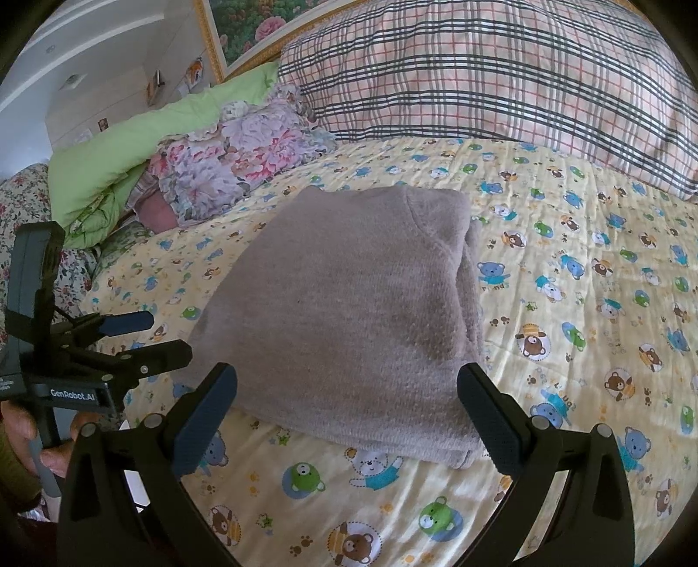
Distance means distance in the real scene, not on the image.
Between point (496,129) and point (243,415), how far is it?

550 mm or so.

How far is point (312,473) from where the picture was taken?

Close to 131 mm.

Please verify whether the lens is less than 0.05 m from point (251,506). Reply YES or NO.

NO

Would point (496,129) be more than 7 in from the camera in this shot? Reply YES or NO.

YES

